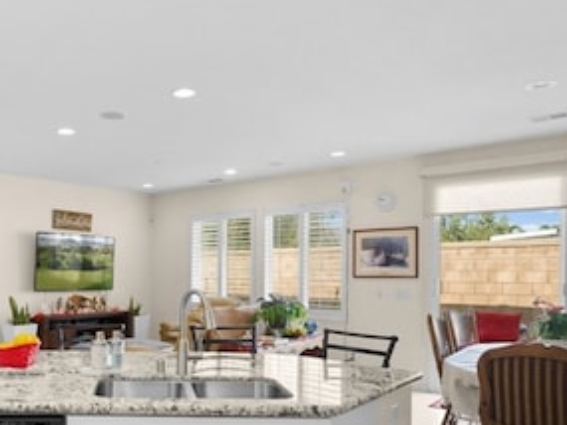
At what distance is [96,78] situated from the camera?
3.65 m

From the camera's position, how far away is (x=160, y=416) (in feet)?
5.56

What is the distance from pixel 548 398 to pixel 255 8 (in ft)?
8.18

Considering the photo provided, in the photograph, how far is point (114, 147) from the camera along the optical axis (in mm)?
5623

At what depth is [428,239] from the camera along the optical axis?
6.67 metres

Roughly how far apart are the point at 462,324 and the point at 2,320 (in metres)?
5.49

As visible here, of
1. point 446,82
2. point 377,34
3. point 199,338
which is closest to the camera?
point 199,338

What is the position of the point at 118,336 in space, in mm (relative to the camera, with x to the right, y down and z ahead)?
(-764, 575, 2379)

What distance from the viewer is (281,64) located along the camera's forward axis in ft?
12.1

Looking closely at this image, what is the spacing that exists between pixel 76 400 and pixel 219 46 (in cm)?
230

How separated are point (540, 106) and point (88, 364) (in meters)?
4.14

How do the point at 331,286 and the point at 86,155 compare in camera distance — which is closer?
the point at 86,155

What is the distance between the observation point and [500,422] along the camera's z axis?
3.29 metres

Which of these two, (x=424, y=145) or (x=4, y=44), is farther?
(x=424, y=145)

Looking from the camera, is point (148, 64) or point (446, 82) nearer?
point (148, 64)

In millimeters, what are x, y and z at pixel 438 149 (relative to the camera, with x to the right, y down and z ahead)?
(1534, -623, 6541)

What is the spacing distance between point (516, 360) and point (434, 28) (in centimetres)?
181

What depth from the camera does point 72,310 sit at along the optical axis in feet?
24.2

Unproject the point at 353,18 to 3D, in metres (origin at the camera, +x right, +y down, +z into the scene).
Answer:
(0.31, -0.99, 3.13)

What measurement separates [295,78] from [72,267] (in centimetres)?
500

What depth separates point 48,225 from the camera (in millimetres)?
7386

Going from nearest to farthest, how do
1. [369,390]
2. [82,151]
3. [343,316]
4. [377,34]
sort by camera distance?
[369,390] < [377,34] < [82,151] < [343,316]

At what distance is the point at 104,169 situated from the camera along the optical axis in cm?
679
